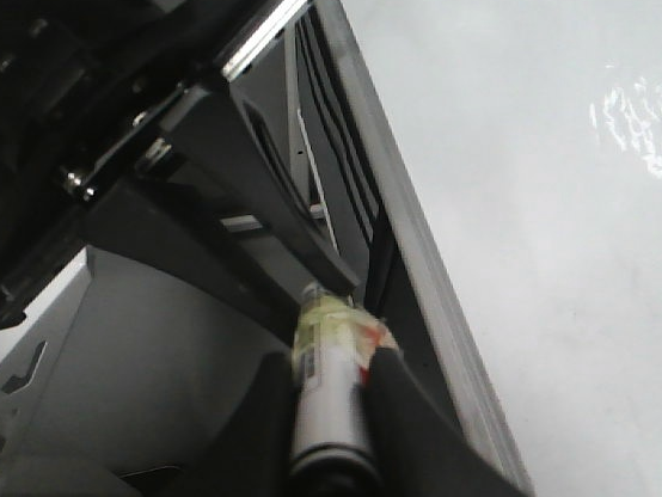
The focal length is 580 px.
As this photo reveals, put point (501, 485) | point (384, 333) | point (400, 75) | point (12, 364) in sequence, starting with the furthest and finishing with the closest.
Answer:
1. point (12, 364)
2. point (400, 75)
3. point (384, 333)
4. point (501, 485)

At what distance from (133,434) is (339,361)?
1.127 meters

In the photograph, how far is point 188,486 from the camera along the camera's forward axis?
0.070 meters

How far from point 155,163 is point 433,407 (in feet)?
0.364

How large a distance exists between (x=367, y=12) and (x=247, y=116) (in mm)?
254

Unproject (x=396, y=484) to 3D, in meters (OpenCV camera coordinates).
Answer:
(0.008, 0.030, 0.074)

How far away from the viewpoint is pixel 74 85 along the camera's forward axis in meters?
0.153

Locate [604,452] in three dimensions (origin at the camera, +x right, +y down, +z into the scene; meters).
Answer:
(0.101, 0.075, 0.220)

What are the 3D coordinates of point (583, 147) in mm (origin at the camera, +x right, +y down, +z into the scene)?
(108, -43, 250)

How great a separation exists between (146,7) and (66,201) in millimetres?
61

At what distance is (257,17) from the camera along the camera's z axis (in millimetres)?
173

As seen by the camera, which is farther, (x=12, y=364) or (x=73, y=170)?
(x=12, y=364)

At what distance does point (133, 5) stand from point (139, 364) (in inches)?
44.66

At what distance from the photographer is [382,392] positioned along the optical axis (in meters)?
0.094

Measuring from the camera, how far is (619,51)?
0.815 feet

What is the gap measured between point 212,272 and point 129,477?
3.192 feet

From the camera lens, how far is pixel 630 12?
9.81 inches

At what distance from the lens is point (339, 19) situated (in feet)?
1.319

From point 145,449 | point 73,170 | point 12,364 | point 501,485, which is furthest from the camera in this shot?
point 145,449

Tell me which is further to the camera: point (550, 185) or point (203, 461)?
point (550, 185)

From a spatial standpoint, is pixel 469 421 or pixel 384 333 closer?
pixel 384 333

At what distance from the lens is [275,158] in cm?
17.1

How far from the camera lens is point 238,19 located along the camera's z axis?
17.1cm
